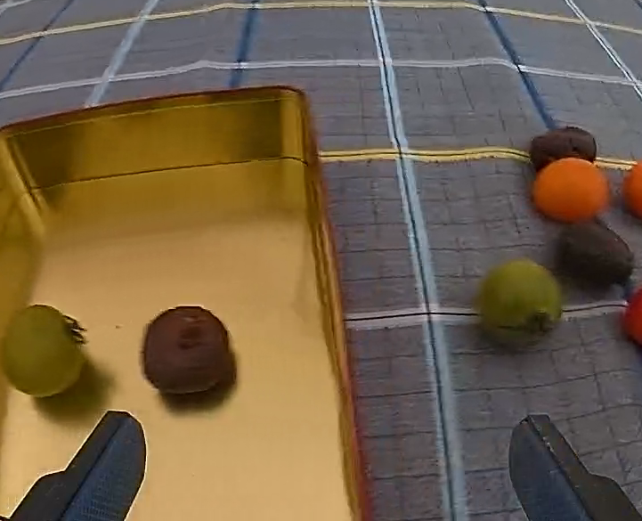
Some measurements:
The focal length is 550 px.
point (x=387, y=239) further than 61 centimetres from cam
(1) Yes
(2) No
2
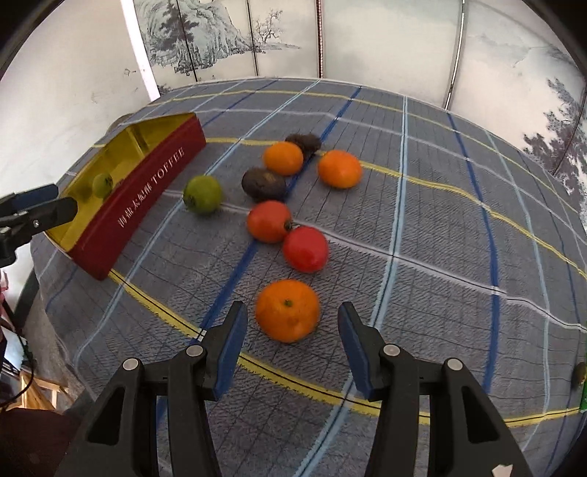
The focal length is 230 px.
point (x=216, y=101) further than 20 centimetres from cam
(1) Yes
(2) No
1
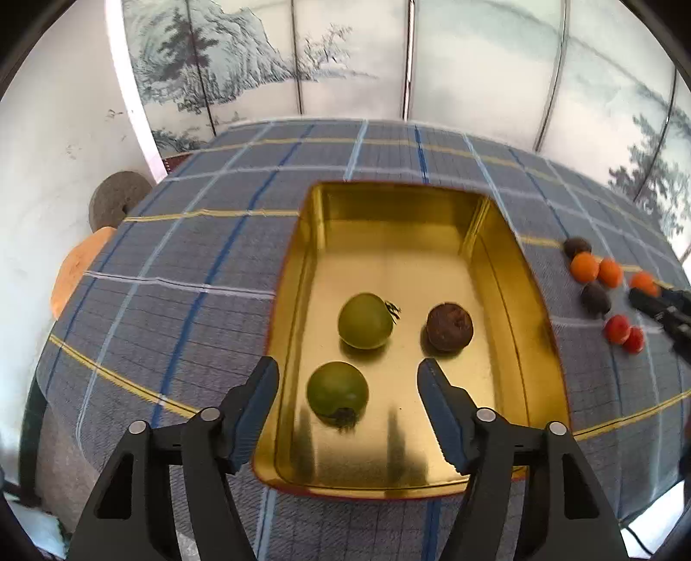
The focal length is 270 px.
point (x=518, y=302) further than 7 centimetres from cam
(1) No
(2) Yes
2
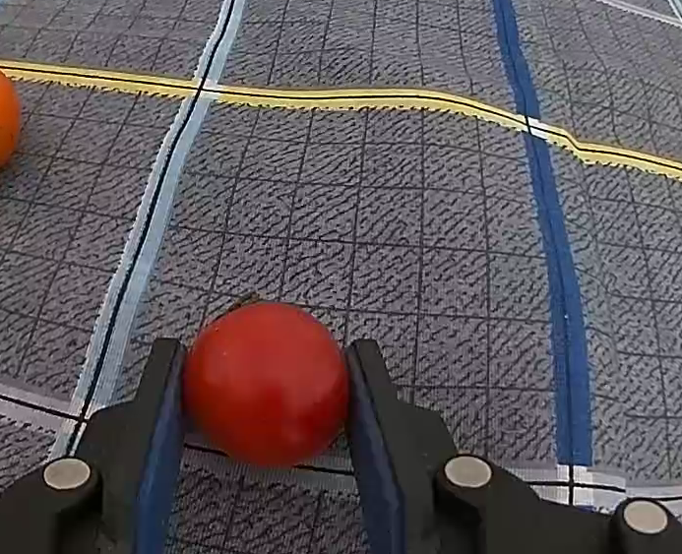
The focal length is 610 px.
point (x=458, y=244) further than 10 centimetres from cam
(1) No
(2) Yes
2
